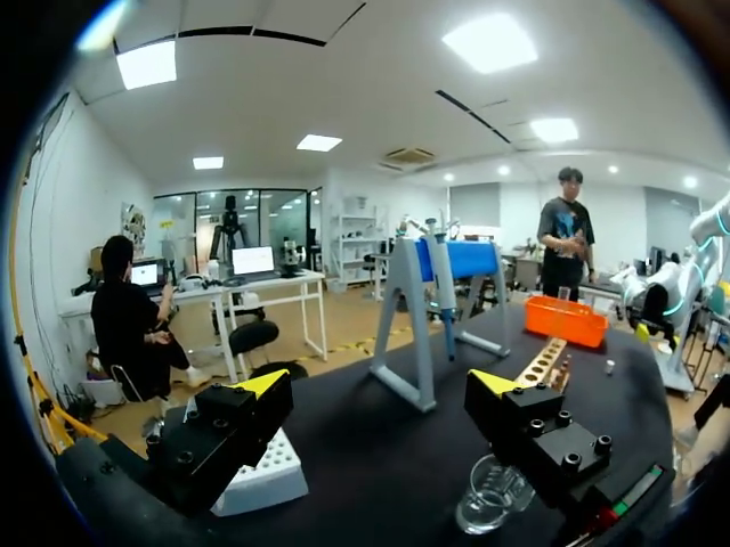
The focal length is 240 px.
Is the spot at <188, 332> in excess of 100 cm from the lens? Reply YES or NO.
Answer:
YES.
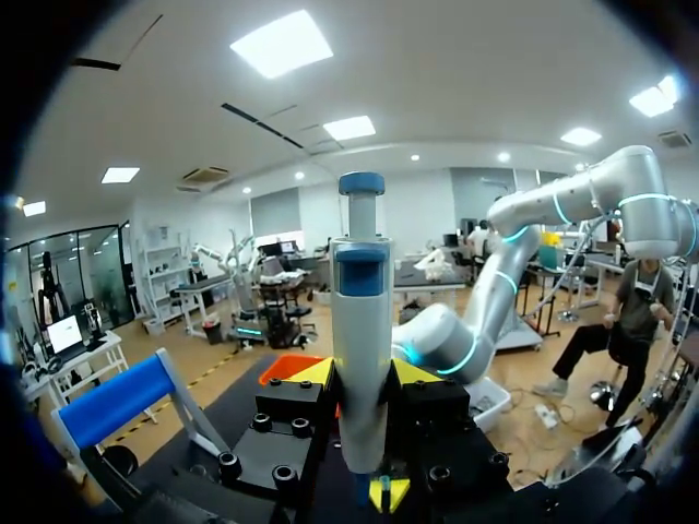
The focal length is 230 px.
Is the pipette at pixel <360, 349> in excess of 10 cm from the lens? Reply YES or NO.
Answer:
NO.
